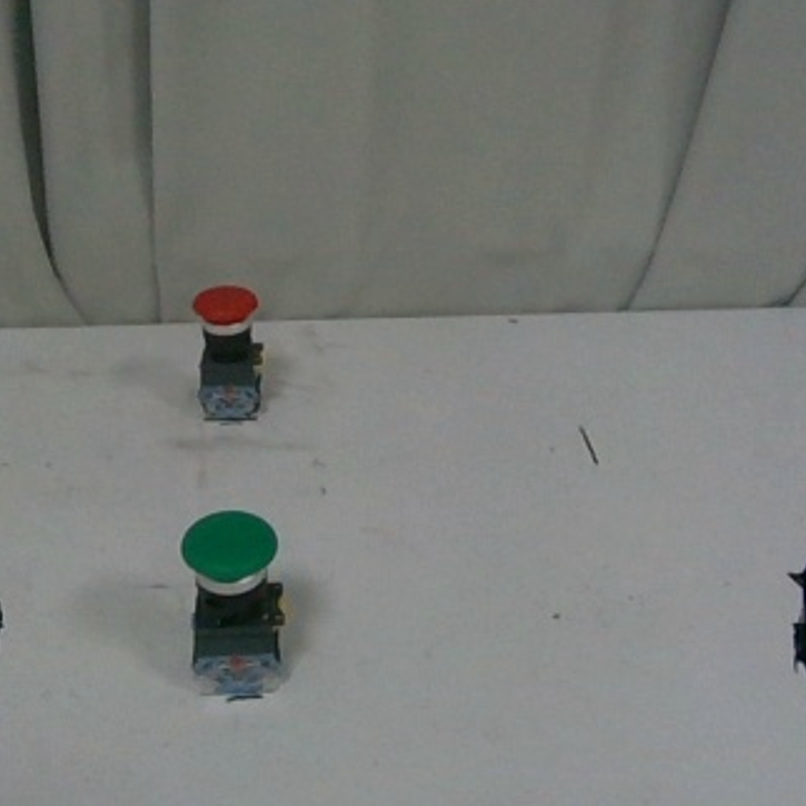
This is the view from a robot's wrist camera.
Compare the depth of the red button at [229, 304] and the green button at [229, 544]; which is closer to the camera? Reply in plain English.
The green button.
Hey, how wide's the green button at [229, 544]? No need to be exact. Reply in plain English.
I'd put it at 4 centimetres.
